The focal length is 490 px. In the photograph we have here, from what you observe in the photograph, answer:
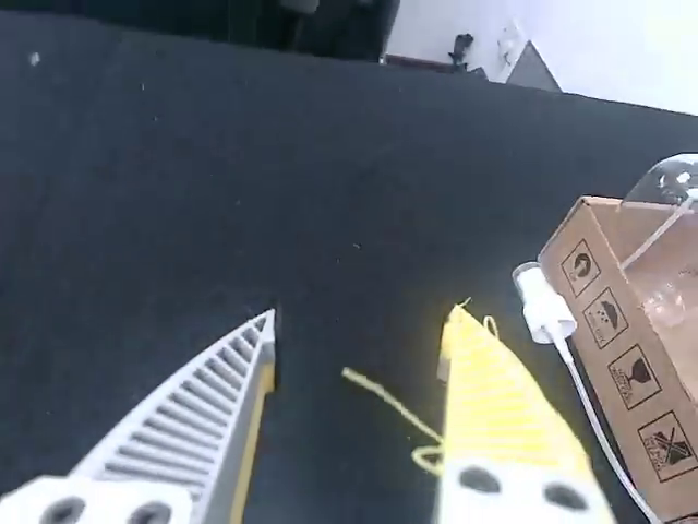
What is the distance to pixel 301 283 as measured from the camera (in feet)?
0.845

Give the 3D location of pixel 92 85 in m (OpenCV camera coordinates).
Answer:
(-0.164, -0.114, 0.335)

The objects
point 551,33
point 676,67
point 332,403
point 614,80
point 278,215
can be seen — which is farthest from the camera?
point 551,33

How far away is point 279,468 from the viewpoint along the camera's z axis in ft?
0.652

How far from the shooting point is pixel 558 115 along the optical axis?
16.20 inches

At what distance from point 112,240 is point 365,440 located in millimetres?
160

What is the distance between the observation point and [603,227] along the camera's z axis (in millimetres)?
256

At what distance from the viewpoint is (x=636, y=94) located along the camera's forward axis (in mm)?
990

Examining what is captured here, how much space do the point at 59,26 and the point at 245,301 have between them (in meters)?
0.285

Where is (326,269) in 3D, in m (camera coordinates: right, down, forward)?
(-0.005, 0.007, 0.266)

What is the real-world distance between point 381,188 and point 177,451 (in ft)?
0.814

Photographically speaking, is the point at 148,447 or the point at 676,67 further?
the point at 676,67

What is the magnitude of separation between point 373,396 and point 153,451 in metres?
0.151

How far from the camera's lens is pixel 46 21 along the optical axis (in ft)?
1.231

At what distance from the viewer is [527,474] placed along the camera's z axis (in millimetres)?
77

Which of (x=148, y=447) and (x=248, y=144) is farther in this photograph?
(x=248, y=144)

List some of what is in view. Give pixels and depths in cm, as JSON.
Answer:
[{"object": "box", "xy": [627, 338], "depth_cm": 22.4}]

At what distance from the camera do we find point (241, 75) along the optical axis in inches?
14.58
